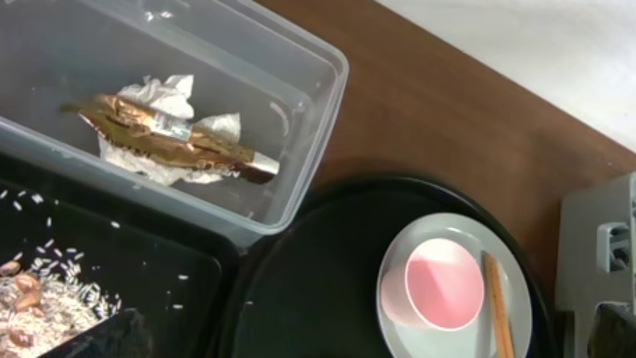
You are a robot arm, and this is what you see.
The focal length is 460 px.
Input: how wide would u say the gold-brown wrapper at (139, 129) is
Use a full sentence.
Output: Side to side, the width of the gold-brown wrapper at (139, 129) is about 3.8 cm.
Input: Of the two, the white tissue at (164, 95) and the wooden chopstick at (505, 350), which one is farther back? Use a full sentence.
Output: As for the white tissue at (164, 95) and the wooden chopstick at (505, 350), the farther away is the wooden chopstick.
